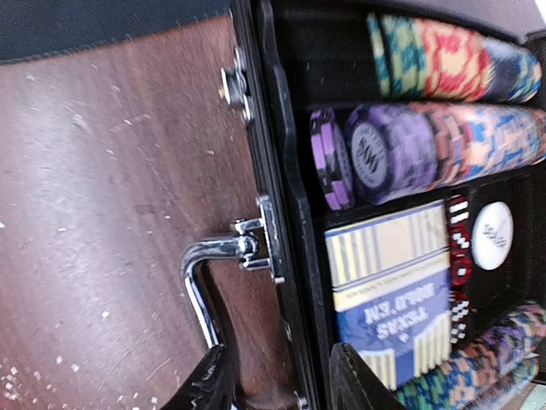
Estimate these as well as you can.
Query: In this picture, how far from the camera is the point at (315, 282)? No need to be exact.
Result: 4 in
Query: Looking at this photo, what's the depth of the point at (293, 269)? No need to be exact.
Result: 4 in
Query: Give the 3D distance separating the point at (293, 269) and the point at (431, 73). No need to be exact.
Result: 4 in
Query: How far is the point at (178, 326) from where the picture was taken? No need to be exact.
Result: 5 in
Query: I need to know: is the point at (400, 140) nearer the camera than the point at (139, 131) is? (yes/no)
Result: Yes
